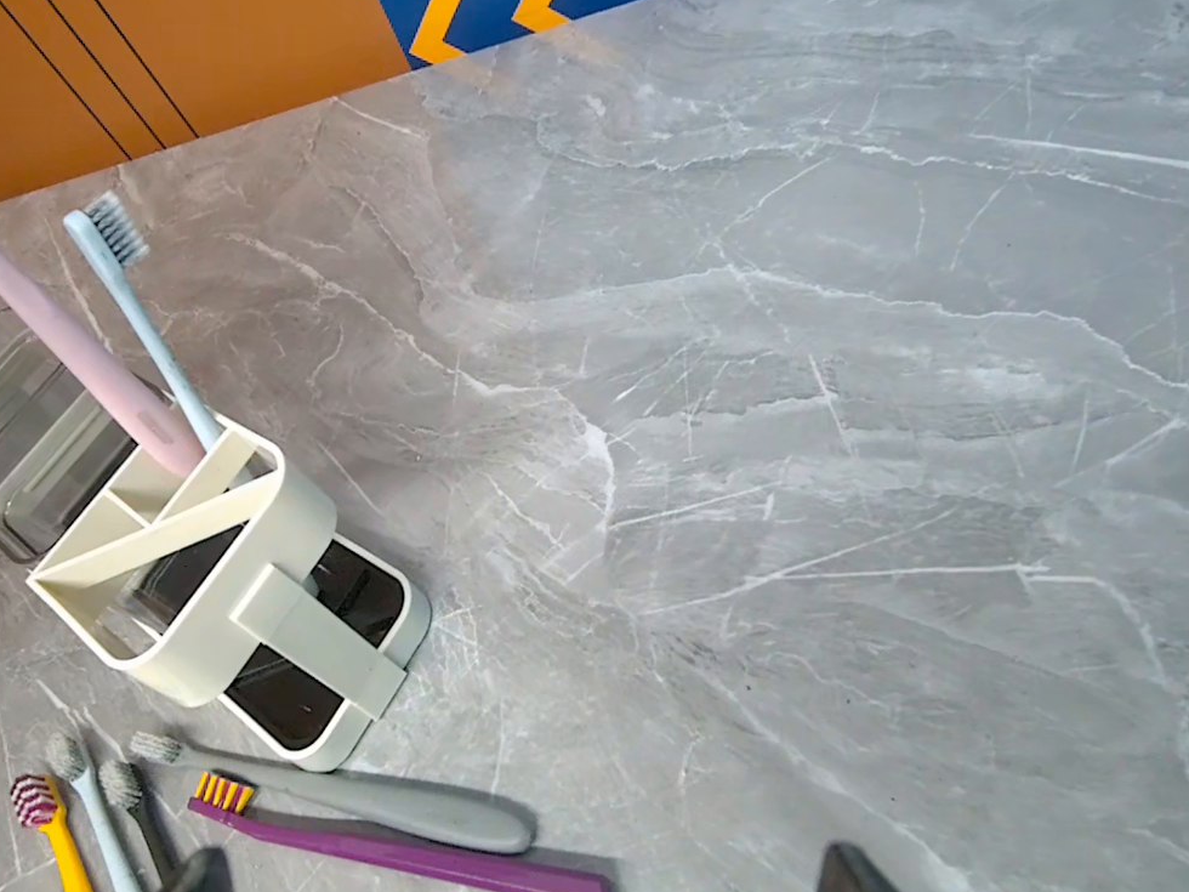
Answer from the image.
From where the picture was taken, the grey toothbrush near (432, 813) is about 12 inches away.
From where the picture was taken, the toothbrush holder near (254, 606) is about 10 inches away.
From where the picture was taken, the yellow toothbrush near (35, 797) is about 14 inches away.
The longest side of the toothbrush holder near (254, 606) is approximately 5 inches.
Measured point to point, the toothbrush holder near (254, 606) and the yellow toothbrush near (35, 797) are 7 inches apart.
